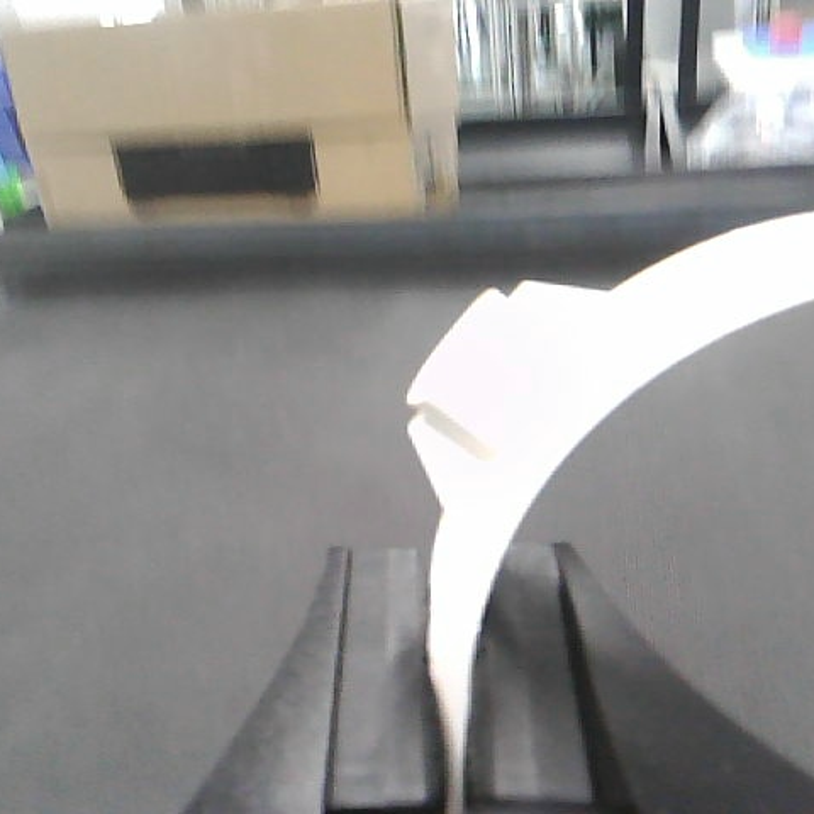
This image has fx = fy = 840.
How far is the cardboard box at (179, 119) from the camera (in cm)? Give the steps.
Real size ≈ 50.3 cm
Edges: (22, 129), (457, 103)
Size in pixels = √((457 − 22)² + (129 − 103)²) = 436 px
Depth = focal length × real size / size in pixels = 840 × 50.3 / 436 = 96.9 cm
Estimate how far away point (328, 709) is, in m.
0.081
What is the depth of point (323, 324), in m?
0.840
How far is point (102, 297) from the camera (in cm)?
96.3
